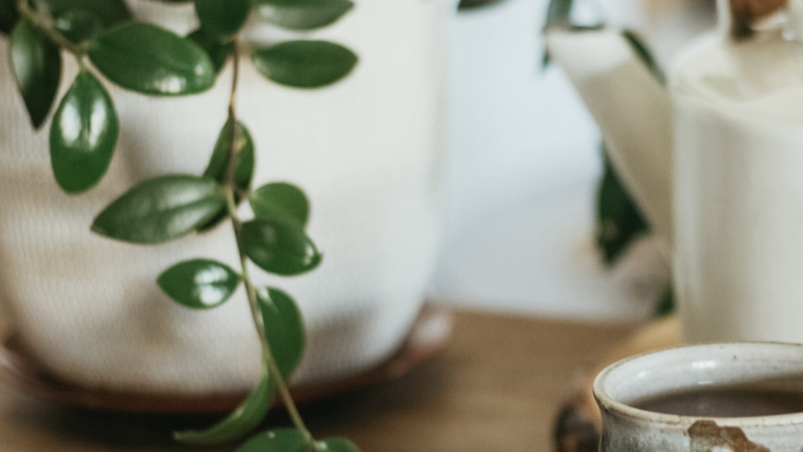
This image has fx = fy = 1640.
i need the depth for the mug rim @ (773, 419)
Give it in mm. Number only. 403
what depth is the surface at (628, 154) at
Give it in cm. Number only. 58.7
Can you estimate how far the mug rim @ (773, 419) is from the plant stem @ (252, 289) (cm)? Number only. 18.4
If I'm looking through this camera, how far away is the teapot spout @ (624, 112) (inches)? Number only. 22.9
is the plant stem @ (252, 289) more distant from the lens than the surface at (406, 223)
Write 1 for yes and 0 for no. 0
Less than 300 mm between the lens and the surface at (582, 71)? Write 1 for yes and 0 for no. 0
